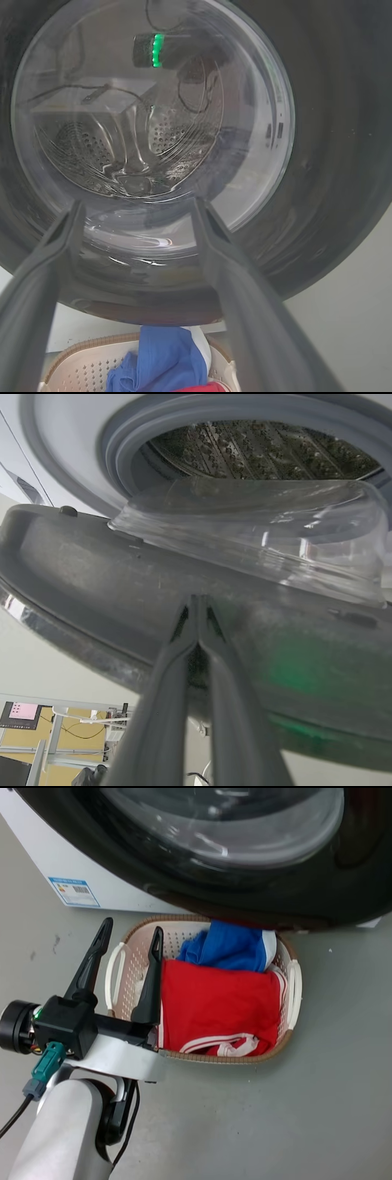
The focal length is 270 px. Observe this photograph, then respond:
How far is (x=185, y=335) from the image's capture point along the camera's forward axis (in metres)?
0.45

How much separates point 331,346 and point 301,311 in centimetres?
9.7

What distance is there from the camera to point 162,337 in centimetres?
43.3

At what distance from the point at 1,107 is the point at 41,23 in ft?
0.33

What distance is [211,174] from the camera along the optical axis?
0.42m

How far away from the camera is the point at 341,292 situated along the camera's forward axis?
0.81m

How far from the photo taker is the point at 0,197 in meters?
0.29

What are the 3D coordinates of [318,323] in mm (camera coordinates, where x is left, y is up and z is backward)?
(-297, -314, -713)

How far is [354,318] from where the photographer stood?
2.436ft

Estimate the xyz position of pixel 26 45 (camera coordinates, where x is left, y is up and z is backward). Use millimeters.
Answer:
(178, 161, -249)

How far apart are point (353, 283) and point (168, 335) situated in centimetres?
65.3

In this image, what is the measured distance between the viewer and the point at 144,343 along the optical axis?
0.42 m

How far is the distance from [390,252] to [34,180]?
113.8 centimetres

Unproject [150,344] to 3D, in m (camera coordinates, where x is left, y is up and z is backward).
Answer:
(0.072, -0.236, -0.420)

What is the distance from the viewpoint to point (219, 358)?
0.45 metres

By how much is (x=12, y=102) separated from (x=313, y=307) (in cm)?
81.0

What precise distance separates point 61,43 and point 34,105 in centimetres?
7.9

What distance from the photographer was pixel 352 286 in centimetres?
84.4
